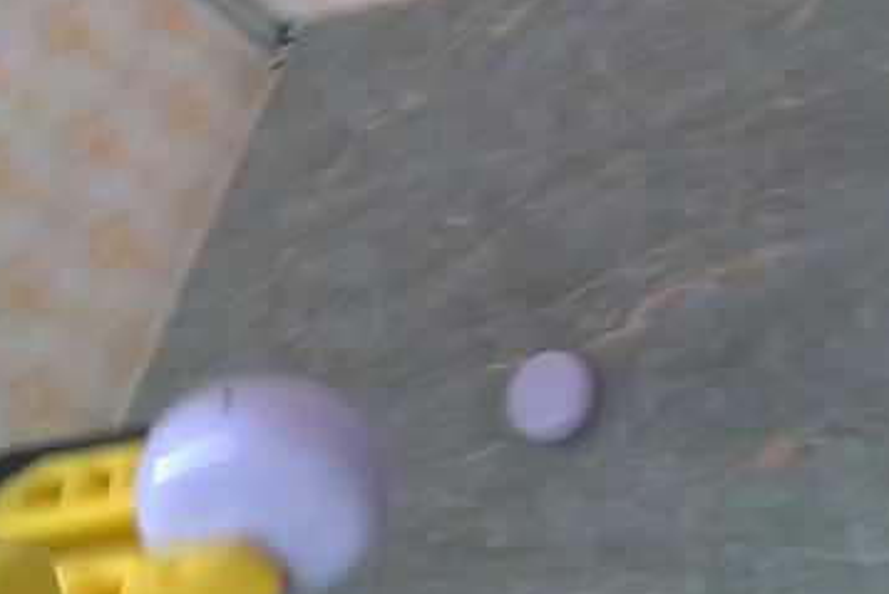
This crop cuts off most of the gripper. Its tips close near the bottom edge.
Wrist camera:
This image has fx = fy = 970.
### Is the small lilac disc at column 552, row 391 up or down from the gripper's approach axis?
down

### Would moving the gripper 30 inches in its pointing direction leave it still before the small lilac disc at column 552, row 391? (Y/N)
N

